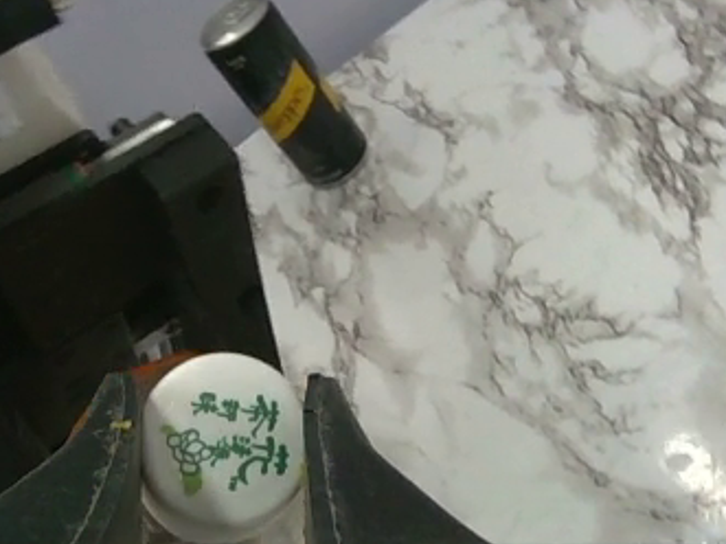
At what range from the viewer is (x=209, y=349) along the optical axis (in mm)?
224

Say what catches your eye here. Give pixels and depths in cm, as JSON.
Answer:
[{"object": "white cap", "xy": [220, 450], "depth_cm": 12.5}]

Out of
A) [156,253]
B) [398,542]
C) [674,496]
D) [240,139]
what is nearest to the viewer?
[398,542]

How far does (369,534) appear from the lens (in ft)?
0.264

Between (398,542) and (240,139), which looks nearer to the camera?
(398,542)

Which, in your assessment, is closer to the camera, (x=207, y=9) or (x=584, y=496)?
(x=584, y=496)

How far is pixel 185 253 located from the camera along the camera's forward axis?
0.199 m

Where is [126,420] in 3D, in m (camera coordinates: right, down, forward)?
(-0.033, 0.021, 0.116)

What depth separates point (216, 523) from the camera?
4.82 inches

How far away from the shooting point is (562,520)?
41.0cm

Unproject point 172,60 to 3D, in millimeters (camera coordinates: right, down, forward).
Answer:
(-164, -182, 728)

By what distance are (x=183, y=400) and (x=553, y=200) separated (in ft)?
1.425

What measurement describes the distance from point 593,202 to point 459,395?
0.457ft

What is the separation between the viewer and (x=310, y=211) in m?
0.647

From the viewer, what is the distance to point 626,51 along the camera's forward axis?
581 millimetres

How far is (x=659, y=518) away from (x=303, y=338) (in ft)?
0.837

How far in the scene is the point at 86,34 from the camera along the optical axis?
69.0cm

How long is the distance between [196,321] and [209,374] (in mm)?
92
